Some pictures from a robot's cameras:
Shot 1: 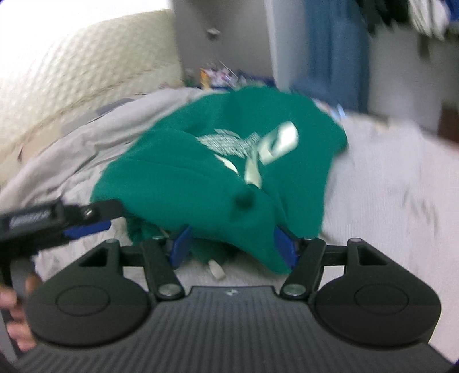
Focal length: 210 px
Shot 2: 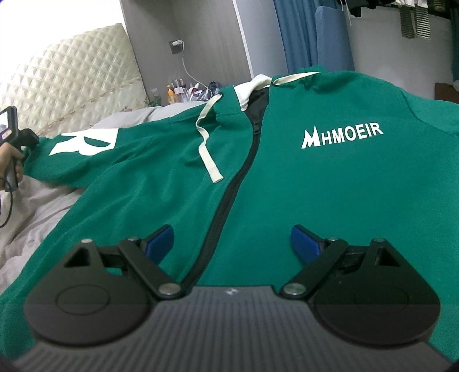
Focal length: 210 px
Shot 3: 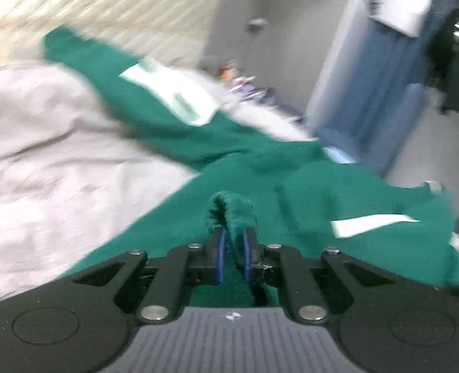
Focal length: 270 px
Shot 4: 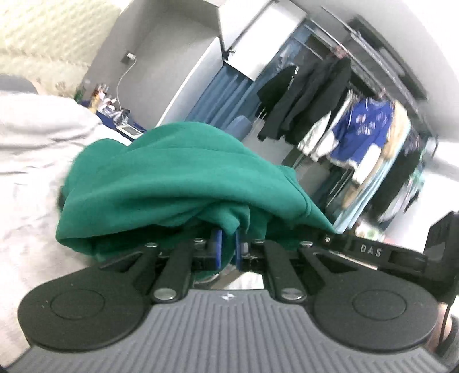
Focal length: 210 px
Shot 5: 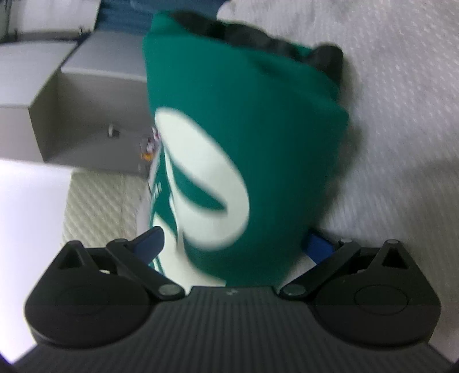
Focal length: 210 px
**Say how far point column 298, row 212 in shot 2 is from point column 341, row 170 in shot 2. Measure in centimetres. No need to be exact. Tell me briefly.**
7 cm

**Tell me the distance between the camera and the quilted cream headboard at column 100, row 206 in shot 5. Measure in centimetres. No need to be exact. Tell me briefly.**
Roughly 102 cm.

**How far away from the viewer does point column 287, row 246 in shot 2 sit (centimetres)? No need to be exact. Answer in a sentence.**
The camera is 16 cm from point column 287, row 246 in shot 2.

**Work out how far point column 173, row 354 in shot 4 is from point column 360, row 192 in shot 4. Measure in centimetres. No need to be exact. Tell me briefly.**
About 178 cm.

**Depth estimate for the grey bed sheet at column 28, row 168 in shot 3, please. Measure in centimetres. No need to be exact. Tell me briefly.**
Maybe 26 cm.

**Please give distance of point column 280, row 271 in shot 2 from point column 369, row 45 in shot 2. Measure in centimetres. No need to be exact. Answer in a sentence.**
It comes to 210 cm.

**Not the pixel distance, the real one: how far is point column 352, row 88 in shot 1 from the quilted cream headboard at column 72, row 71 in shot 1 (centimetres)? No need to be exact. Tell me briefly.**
169 cm or so.

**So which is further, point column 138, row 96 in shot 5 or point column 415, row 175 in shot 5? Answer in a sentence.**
That's point column 138, row 96 in shot 5.

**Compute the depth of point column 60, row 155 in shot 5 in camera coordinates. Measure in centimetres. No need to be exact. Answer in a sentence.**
I'd estimate 106 cm.

